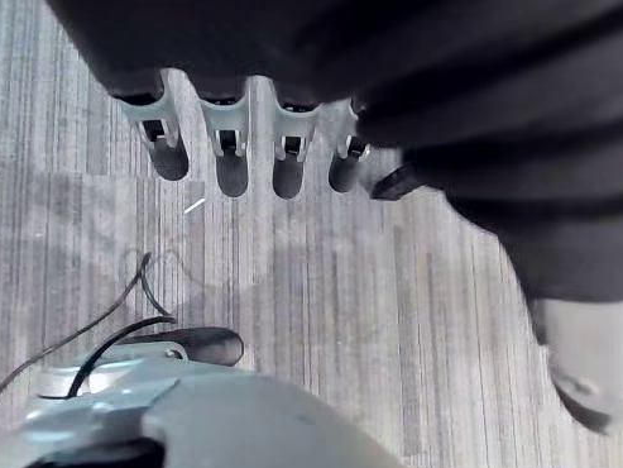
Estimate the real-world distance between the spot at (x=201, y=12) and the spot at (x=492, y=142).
2.1 inches.

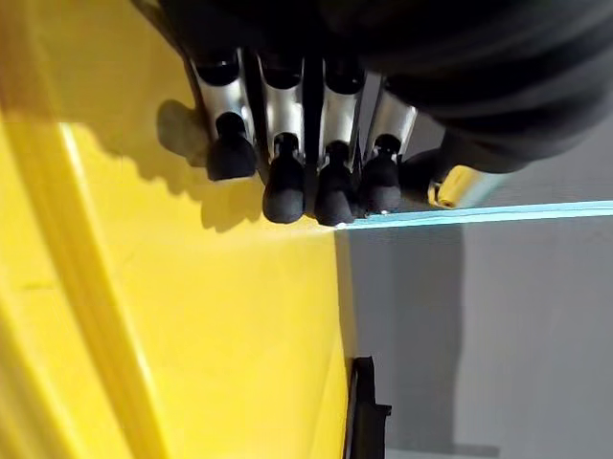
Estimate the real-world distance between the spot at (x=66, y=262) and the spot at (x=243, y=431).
4.0 inches.

